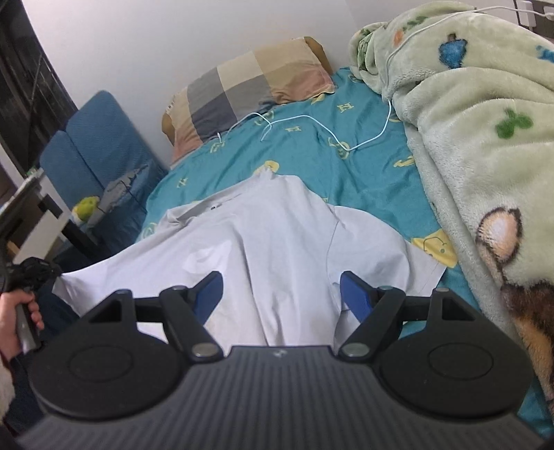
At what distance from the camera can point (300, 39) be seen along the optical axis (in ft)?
3.432

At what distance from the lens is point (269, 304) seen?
12.00 inches

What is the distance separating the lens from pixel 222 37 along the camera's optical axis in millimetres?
1061

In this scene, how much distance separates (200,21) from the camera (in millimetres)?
987

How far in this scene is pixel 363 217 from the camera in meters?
0.342

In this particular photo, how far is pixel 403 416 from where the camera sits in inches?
1.32

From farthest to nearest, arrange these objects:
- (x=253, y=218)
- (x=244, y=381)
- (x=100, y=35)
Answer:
(x=100, y=35) > (x=253, y=218) > (x=244, y=381)

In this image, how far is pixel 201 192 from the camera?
0.712m

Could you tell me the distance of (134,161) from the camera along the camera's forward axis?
4.361ft

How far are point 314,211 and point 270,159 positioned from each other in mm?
310

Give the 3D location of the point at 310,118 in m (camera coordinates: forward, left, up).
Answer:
(0.761, -0.089, 0.305)

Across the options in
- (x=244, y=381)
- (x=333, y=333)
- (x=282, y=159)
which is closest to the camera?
(x=244, y=381)

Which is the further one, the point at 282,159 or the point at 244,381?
the point at 282,159

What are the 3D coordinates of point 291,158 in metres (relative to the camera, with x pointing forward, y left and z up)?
(0.625, -0.025, 0.144)

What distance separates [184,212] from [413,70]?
0.558 meters

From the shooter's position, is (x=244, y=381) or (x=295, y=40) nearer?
(x=244, y=381)

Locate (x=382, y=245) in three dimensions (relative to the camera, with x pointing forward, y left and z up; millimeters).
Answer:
(290, -120, -35)

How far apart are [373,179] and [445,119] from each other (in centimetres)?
21.2

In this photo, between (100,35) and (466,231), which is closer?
(466,231)

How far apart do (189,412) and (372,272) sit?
0.263m

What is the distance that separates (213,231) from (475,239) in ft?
1.365

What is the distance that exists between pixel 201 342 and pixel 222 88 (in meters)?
1.164

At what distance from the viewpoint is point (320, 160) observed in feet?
1.864
